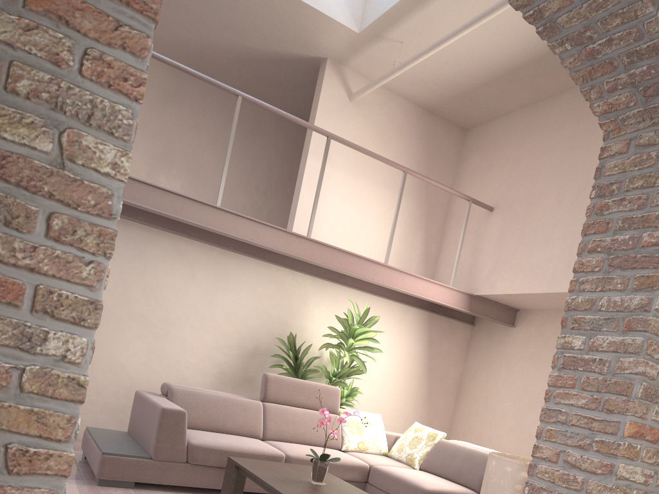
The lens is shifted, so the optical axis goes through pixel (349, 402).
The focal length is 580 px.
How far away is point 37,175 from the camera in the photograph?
110 centimetres

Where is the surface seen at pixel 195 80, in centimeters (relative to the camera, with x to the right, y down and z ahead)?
(-186, -391, 706)

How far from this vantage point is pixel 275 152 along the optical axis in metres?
7.67

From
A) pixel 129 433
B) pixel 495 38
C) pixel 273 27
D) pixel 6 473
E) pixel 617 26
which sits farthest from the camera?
pixel 273 27

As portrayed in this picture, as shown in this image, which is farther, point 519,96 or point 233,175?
point 233,175

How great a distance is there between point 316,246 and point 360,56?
7.06 feet

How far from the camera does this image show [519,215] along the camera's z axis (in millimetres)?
6018

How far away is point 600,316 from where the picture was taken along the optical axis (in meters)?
2.26

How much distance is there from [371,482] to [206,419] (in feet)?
4.72

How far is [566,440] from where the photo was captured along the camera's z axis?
2303mm

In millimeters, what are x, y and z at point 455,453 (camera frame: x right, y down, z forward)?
(902, 432, 4935)

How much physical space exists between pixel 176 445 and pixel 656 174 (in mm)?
3235

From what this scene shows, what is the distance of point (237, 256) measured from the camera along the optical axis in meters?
5.77

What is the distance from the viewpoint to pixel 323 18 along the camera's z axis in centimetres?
540

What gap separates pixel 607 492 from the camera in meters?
2.12

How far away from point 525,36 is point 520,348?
3.03 meters

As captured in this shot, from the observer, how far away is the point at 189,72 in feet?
15.3

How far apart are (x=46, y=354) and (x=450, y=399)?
649 centimetres

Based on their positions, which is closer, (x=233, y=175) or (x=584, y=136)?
(x=584, y=136)

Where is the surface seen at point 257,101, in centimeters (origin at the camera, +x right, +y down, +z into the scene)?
(-78, -255, 494)

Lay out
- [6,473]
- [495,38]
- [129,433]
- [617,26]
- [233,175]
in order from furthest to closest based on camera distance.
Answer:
[233,175]
[495,38]
[129,433]
[617,26]
[6,473]

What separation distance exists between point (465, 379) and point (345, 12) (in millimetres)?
4122
